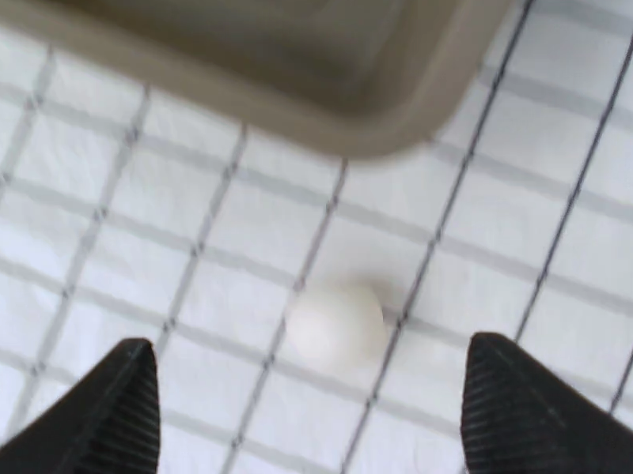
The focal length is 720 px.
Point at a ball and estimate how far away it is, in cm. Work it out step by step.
Location: (337, 334)
Edges: (287, 333), (383, 323)
Size in pixels = √((383 - 287)² + (333 - 323)²) = 97 px
Actual size ≈ 4.2 cm
Depth = focal length × actual size / size in pixels = 720 × 4.2 / 97 = 31.2 cm
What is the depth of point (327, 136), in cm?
23.5
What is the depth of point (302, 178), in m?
0.319
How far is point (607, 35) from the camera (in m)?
0.316
